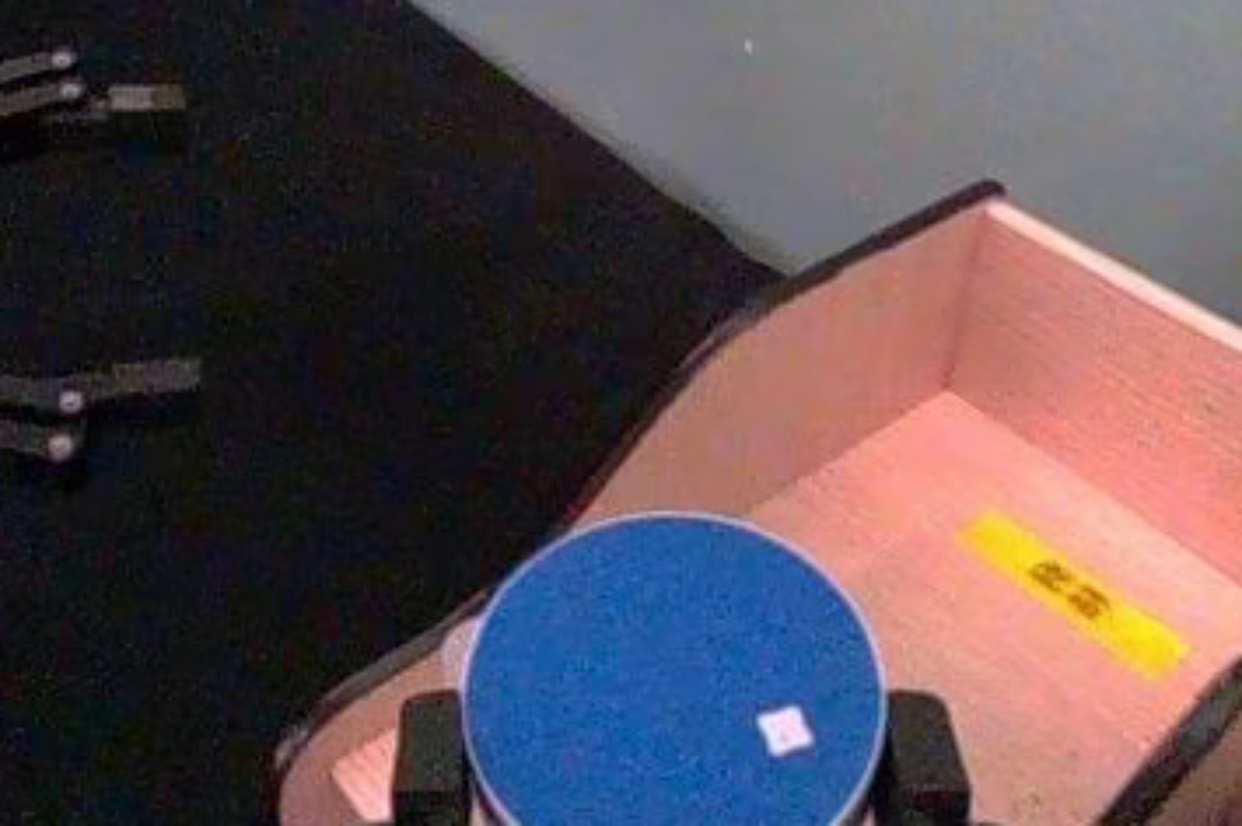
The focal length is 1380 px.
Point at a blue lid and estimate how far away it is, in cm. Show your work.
Position in the image: (662, 705)
Endpoints: (463, 705), (886, 705)
Apparent span = 886 - 463 = 423 px
Real span ≈ 4.5 cm
Depth = focal length · real span / apparent span = 1380 · 4.5 / 423 = 14.7 cm
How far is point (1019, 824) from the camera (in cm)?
24.2
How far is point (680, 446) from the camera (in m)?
0.274
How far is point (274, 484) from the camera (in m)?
0.428
